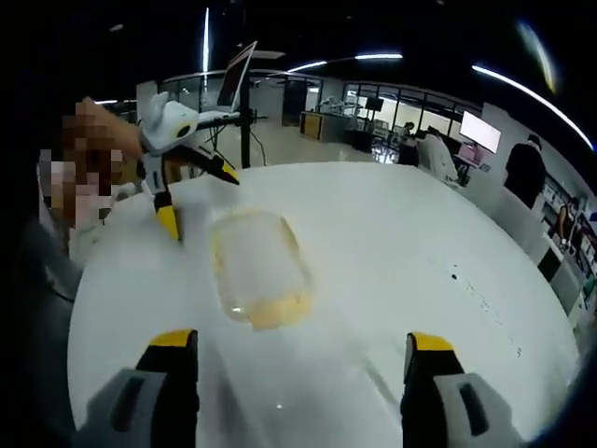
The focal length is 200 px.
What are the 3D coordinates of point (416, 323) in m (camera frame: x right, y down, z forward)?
(0.139, 0.098, 0.190)

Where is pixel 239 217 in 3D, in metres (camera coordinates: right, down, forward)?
(-0.102, -0.038, 0.320)

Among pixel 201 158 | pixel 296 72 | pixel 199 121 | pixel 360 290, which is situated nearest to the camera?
pixel 360 290

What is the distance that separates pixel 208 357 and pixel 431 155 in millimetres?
2045

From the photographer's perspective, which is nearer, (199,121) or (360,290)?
(360,290)

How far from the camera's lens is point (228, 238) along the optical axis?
27.6cm

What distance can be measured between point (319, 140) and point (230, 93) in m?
4.369

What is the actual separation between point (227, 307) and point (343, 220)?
24.1 cm

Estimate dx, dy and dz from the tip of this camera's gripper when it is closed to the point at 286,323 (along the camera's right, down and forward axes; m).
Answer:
(-0.025, 0.028, 0.059)

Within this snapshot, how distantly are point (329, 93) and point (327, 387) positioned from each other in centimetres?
661.4

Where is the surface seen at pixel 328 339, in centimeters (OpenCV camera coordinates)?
(2.8, 9.7, 17.6)

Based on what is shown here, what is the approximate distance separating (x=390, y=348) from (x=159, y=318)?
0.818ft

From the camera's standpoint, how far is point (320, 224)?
0.326 metres

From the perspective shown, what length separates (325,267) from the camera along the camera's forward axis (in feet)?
0.824

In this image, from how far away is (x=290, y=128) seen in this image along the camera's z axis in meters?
5.566

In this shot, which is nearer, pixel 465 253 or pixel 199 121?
pixel 465 253

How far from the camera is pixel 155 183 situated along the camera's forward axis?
0.708 feet

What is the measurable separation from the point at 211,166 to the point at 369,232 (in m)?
0.290

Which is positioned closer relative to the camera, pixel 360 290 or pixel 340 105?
pixel 360 290

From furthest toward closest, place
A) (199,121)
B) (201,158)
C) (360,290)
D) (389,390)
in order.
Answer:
(199,121) > (201,158) > (360,290) > (389,390)

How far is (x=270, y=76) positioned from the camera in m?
4.231

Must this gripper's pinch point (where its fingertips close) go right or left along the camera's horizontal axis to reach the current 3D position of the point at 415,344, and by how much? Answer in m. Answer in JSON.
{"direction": "right", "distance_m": 0.051}

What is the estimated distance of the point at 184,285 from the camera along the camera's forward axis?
0.204 m

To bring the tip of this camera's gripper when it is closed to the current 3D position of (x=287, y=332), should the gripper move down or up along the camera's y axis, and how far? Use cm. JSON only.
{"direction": "down", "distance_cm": 3.5}

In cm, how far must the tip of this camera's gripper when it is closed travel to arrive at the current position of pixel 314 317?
7.1

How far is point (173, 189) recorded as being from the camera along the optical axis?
394 millimetres

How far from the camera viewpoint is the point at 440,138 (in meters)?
1.447
